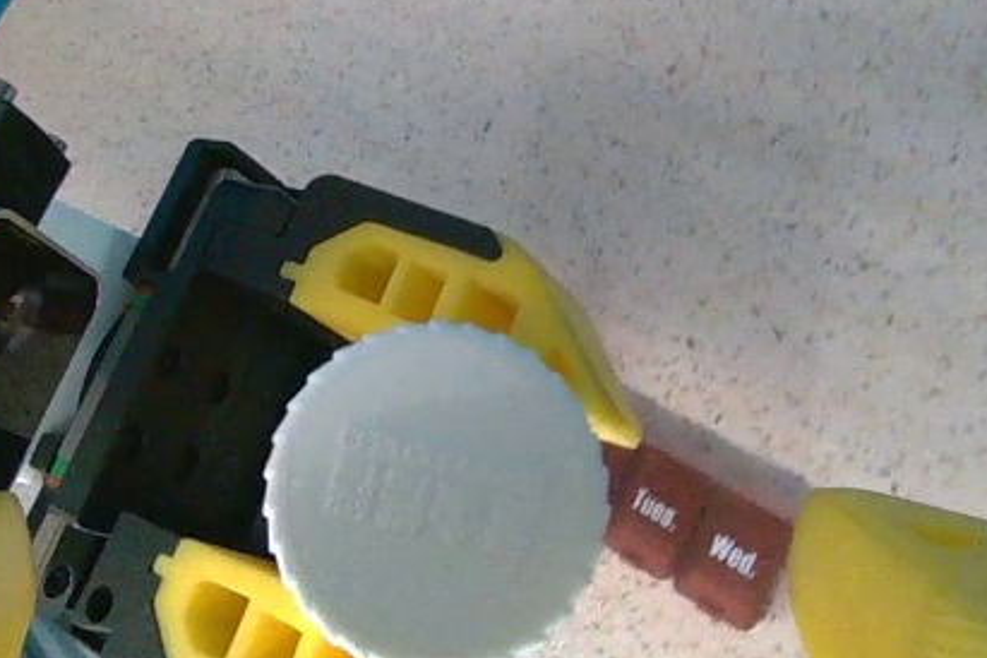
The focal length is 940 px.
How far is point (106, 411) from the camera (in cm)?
17.3
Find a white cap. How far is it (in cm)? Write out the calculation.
Position in the image: (435, 510)
Edge pixels: (265, 501), (606, 501)
Size in the image = 606 - 265 = 341 px
Real size ~ 4.0 cm
Distance from the camera = focal length * real size / size in the image = 940 * 4.0 / 341 = 11.0 cm
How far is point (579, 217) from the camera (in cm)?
39.7
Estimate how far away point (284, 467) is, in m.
0.113
